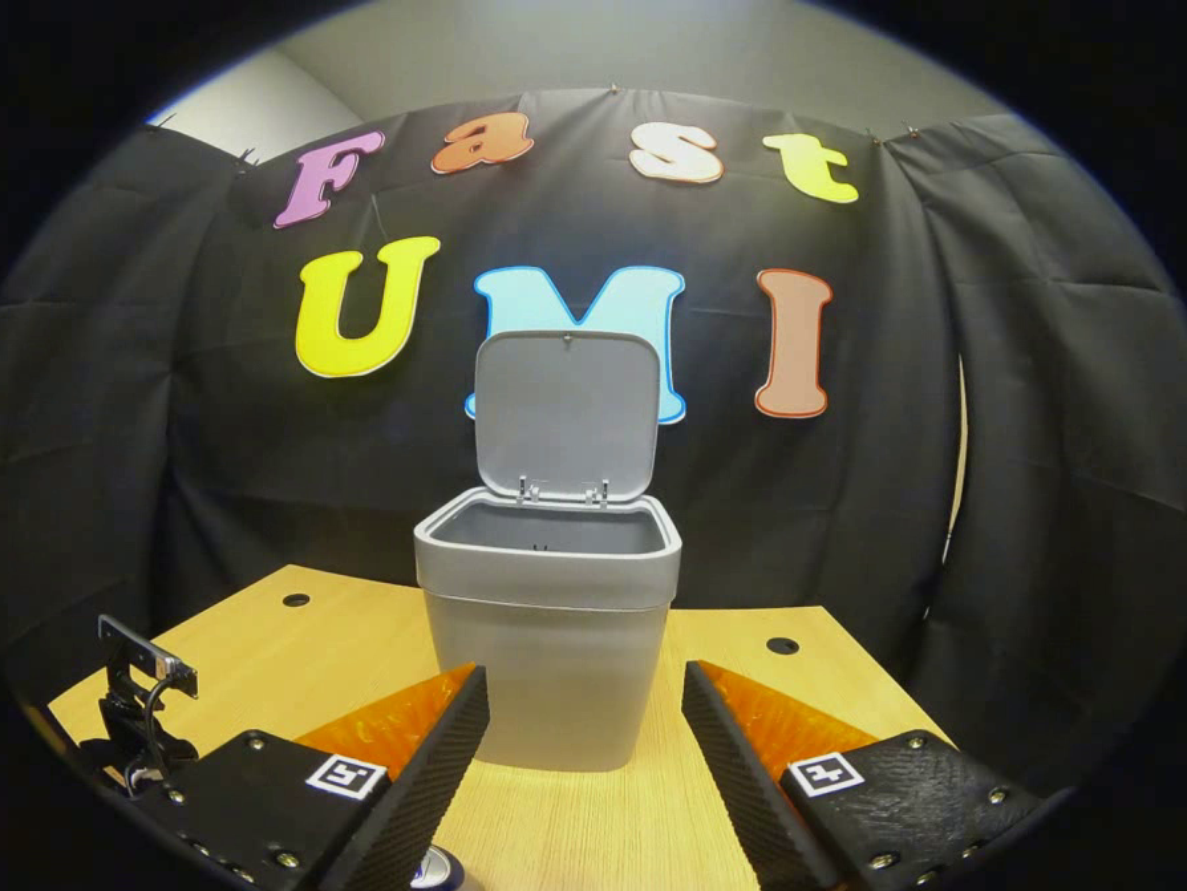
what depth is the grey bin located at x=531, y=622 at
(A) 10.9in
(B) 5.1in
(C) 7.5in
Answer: A
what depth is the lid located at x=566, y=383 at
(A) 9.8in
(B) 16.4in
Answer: B
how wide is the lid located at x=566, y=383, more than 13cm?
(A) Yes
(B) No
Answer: A
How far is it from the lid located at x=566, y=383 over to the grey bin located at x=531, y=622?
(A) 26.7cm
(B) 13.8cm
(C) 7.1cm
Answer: A
